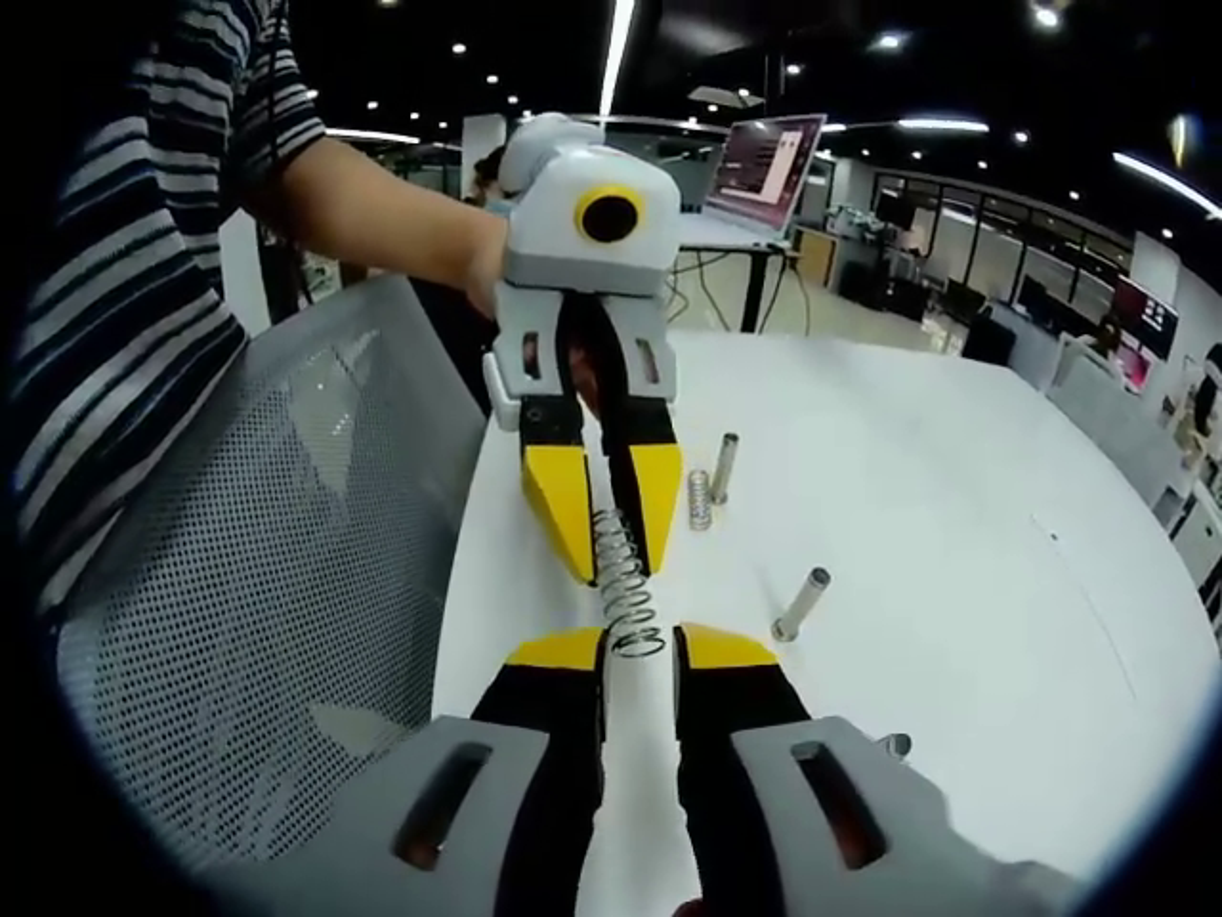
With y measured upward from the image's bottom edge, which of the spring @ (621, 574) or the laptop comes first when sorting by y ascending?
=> the spring
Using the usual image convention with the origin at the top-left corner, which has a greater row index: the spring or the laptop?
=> the spring
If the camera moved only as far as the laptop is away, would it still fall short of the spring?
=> no
